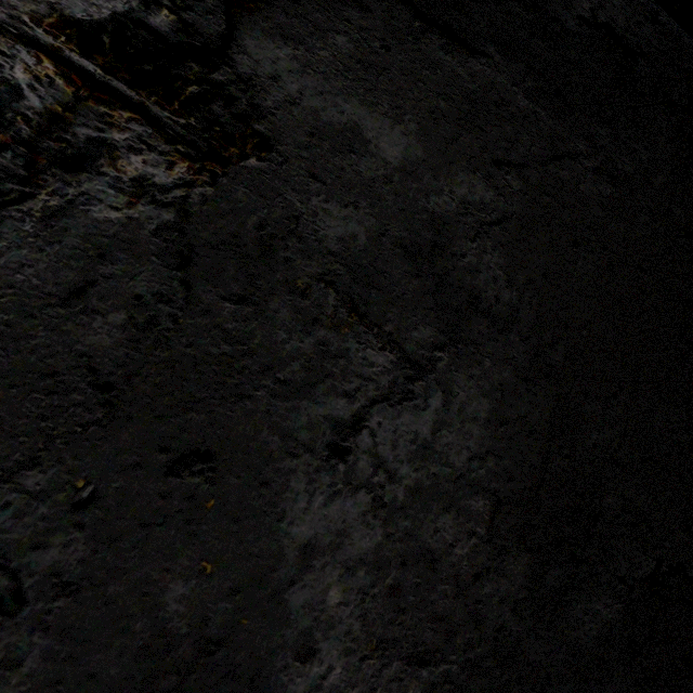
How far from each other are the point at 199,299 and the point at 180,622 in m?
0.88

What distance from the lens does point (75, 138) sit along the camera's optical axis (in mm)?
1047

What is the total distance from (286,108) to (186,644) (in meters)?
1.73

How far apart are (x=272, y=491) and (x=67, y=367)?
65 cm

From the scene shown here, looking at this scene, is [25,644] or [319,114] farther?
[319,114]

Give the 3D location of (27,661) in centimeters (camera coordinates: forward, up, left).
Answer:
(80, -72, 73)

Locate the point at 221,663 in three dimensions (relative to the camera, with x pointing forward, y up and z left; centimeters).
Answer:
(91, -83, 33)

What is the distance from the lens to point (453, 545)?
1183mm

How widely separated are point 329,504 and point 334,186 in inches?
44.0

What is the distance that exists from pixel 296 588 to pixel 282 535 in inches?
6.0

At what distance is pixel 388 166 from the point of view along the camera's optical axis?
4.63 feet

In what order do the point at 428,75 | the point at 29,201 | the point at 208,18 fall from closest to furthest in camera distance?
the point at 29,201 → the point at 208,18 → the point at 428,75

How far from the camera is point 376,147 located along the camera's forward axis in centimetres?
141

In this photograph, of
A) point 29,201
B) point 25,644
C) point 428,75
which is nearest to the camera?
point 25,644

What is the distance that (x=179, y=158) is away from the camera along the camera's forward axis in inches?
44.8

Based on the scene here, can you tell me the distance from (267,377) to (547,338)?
1203 millimetres

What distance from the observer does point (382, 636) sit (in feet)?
3.45

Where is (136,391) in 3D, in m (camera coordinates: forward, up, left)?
(0.97, -0.13, 0.59)

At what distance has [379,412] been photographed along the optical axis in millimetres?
1190

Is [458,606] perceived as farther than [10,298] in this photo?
Yes

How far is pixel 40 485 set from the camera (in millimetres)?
863

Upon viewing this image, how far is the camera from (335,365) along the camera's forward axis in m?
1.17
